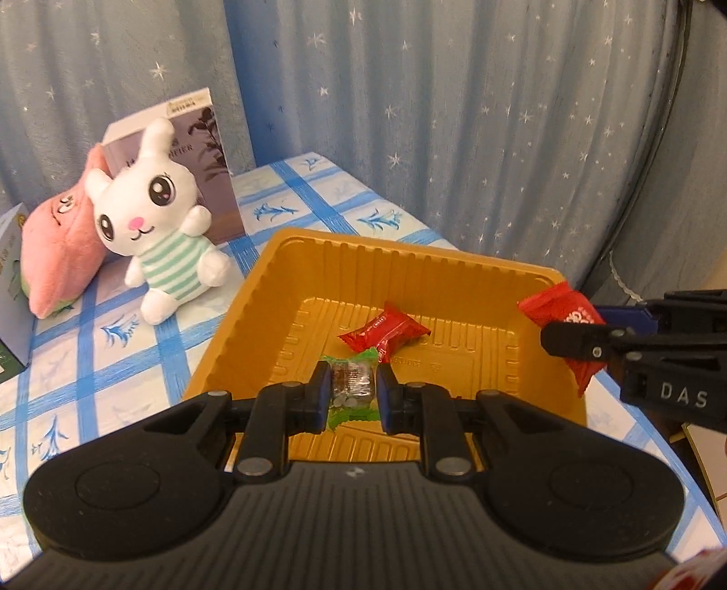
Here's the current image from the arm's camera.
Along the camera's viewing axis, how much farther is the point at [523, 239] than the point at [121, 156]? Measure in centimetres. No need to be exact. Return JSON.
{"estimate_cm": 75}

Along the camera's viewing axis, how much farther is the point at [552, 223] than the point at [116, 407]? Measure in centimetres. No need to be exact. Return JSON.
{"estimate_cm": 73}

Along the camera's viewing axis, how much farther is the point at [157, 86] than the point at [164, 425]? Measure in centimetres. No need to be exact. Return JSON.
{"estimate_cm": 32}

